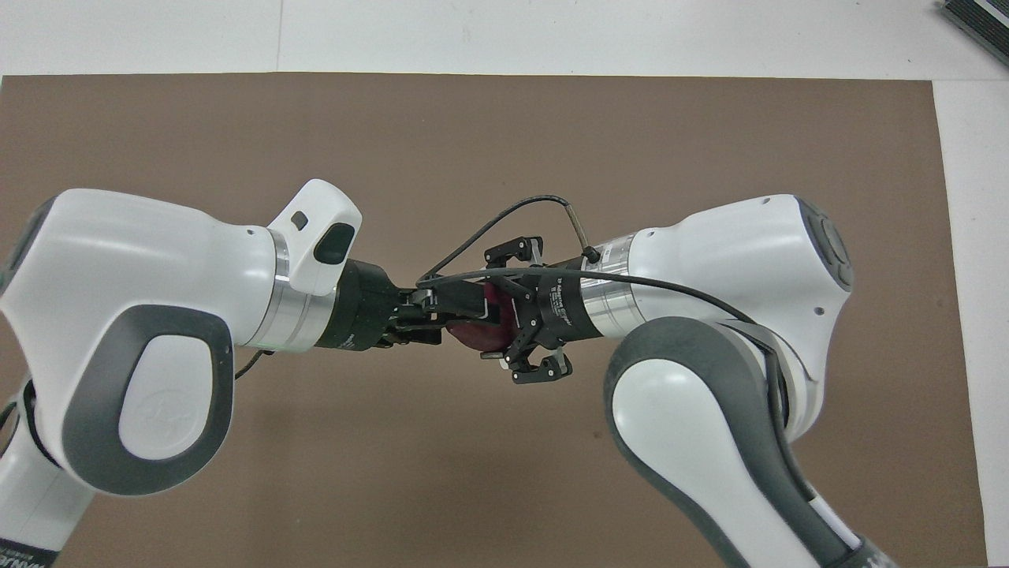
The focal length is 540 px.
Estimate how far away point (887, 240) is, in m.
0.893
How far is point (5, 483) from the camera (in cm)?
35.7
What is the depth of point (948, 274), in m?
0.892
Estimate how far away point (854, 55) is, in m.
0.945
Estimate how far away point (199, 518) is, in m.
0.817
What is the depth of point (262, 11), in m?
0.943
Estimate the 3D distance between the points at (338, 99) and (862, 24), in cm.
93.1
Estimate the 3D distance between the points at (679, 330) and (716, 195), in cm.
66.0
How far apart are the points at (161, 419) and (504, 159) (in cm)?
69.5
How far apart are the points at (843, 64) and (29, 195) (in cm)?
139.8
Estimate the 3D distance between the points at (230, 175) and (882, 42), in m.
1.144
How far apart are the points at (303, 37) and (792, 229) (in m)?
0.889
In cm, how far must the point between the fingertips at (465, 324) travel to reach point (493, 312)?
5.3
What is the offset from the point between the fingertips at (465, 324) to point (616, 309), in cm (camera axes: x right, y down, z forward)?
12.9, -2.1, -12.8
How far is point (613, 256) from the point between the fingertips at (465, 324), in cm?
19.0
